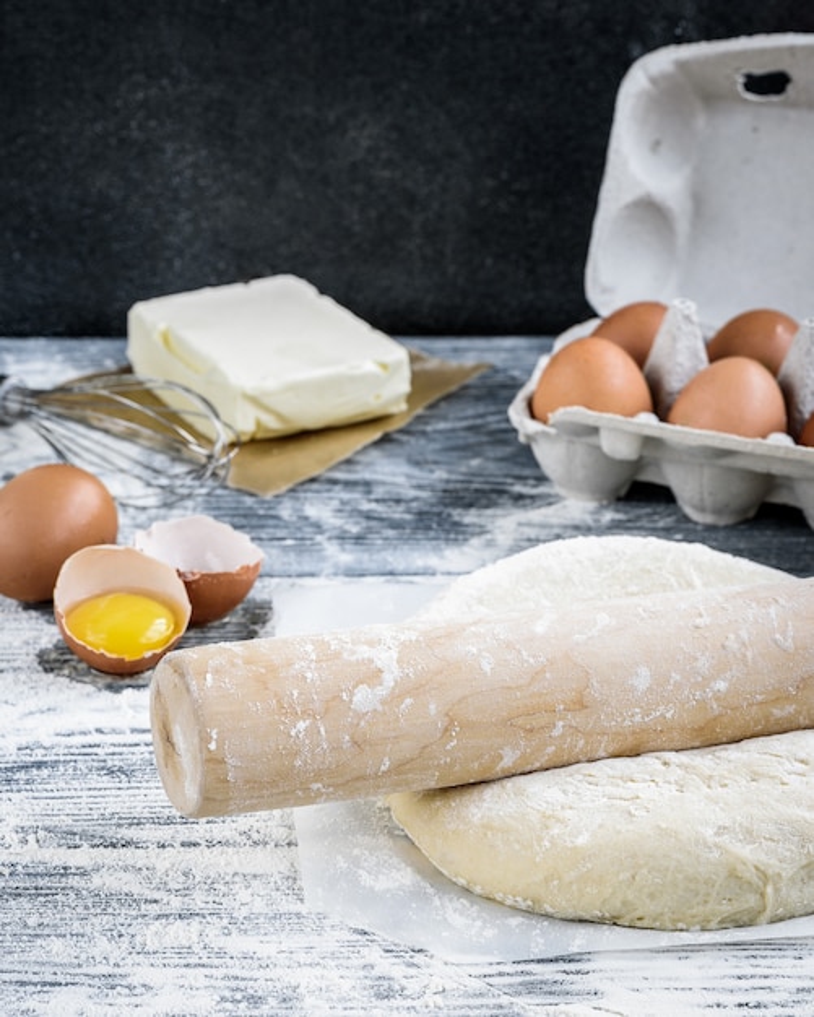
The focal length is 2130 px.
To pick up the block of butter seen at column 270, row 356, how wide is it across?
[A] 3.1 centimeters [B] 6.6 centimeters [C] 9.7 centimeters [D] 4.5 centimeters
B
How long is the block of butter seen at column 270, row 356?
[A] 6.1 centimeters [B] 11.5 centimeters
B
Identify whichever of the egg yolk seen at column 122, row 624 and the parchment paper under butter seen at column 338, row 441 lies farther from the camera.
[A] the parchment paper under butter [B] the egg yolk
A
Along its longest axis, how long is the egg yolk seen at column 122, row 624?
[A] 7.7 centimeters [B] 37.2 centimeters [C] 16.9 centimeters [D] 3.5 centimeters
D
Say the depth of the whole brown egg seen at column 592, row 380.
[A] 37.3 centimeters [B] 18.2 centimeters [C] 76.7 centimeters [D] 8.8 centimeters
C
